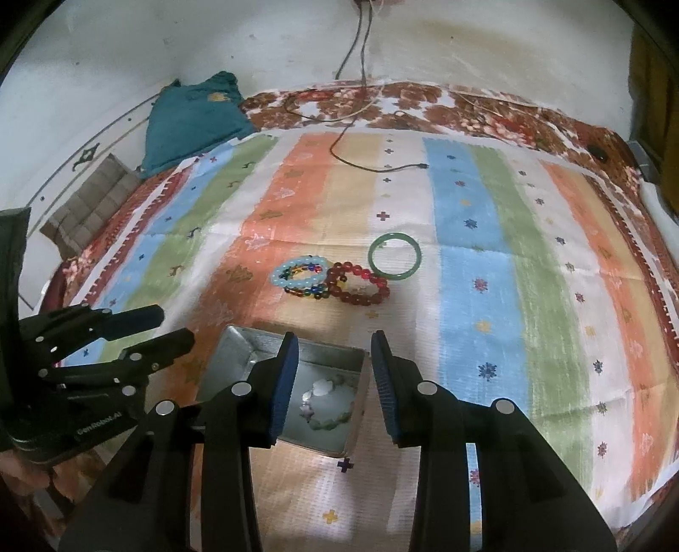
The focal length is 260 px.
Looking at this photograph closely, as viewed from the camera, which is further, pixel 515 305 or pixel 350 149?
pixel 350 149

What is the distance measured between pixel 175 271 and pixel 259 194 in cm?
21.8

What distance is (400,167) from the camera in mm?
479

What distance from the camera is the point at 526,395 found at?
214mm

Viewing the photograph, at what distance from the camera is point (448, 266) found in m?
0.33

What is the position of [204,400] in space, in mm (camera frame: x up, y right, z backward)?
(-113, -125, -200)

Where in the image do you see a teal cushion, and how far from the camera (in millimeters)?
[191,123], 668 millimeters

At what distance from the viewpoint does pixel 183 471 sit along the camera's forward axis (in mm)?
45

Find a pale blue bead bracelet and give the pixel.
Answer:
[297, 272]

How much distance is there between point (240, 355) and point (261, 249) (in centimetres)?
18.2

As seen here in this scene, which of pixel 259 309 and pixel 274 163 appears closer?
pixel 259 309

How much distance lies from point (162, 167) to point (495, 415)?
93.8 cm

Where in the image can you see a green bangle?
[395,256]

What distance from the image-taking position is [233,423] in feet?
0.20

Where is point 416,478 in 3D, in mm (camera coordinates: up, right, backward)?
(-186, 73, -182)

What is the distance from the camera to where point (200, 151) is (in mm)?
658

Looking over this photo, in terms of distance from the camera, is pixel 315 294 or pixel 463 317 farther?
pixel 315 294

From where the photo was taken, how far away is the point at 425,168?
1.575 ft

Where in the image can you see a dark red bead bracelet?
(359,283)

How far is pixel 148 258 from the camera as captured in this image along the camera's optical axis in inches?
16.26

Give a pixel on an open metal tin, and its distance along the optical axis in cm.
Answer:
(238, 353), 25.3 cm

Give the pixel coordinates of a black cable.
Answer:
(369,169)

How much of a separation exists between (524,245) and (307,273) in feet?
1.12
